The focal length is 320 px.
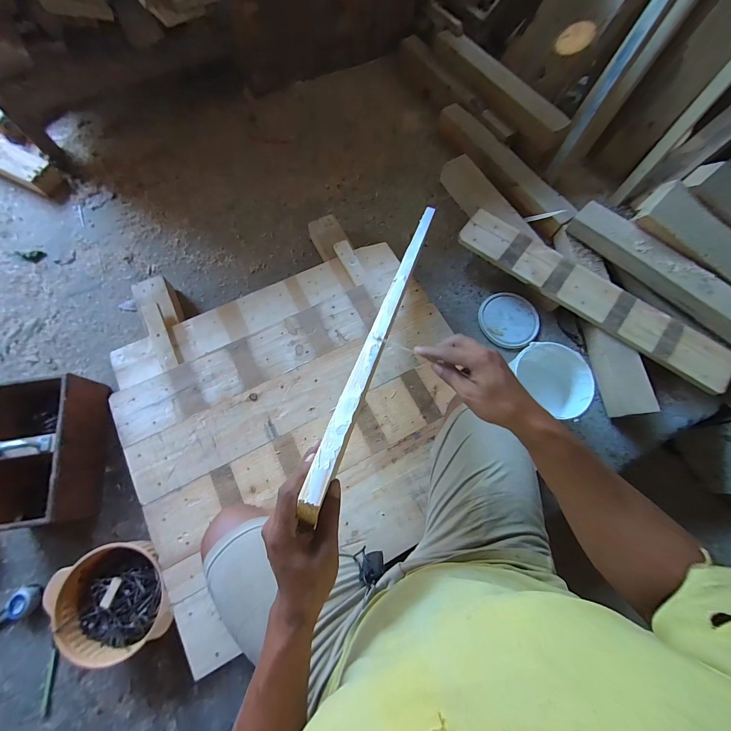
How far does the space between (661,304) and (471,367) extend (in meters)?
0.972

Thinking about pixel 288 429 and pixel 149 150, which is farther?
pixel 149 150

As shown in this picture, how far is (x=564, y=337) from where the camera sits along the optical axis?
0.986 meters

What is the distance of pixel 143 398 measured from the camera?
748mm

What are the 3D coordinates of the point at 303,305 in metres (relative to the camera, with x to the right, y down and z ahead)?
(-0.170, -0.165, 0.878)

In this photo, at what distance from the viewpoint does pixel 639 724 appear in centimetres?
16.4

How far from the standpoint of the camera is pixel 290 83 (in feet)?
4.226

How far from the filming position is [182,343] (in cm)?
83.8

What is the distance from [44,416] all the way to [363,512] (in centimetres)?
80.9

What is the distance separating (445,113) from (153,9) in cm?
95.2

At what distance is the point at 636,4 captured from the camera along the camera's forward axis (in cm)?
94.9

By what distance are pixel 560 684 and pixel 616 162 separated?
5.125ft

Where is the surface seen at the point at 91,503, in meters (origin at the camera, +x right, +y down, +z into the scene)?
(-0.672, 0.337, 0.787)

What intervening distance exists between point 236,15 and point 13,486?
1508mm

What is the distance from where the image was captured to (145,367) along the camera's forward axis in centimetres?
80.7

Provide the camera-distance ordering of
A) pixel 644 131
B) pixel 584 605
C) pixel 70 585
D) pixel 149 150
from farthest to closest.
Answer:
pixel 149 150 → pixel 644 131 → pixel 70 585 → pixel 584 605

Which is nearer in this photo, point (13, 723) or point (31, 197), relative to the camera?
point (13, 723)

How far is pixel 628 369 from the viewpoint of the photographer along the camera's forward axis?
883 millimetres

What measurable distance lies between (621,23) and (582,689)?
161.6cm

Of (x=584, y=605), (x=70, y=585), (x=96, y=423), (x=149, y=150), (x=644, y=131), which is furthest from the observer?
(x=149, y=150)

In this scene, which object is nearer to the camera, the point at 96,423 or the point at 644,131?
the point at 96,423

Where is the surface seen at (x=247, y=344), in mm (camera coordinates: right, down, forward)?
(-292, -52, 794)

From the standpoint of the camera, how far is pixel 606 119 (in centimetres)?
114.3
